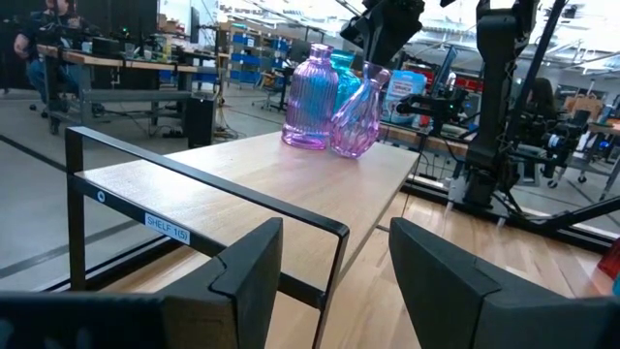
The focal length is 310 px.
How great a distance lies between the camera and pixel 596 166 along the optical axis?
4769 millimetres

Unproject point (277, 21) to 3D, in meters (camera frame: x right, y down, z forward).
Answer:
(-0.519, -2.337, 4.695)

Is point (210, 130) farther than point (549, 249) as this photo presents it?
Yes

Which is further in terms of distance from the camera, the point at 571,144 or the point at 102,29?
the point at 102,29

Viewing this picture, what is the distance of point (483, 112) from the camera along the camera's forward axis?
608mm

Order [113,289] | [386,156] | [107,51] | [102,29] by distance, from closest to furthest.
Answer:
1. [113,289]
2. [386,156]
3. [107,51]
4. [102,29]

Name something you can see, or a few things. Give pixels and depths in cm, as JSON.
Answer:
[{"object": "faceted pink vase", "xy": [357, 118], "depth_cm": 36.9}, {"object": "ribbed purple vase", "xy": [310, 97], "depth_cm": 37.7}]

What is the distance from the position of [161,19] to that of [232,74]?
4.047 feet

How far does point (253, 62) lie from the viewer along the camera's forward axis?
4988 mm

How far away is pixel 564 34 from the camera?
4.26 m

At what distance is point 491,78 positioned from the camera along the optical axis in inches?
22.46

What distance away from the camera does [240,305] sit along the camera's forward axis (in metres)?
0.06

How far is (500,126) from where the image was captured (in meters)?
0.60

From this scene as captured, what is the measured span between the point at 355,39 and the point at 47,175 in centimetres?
289.2

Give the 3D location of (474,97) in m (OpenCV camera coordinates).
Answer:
(0.994, -0.491, 1.913)

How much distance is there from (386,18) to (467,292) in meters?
0.36

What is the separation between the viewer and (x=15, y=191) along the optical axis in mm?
2128

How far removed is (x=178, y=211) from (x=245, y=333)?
0.14 m
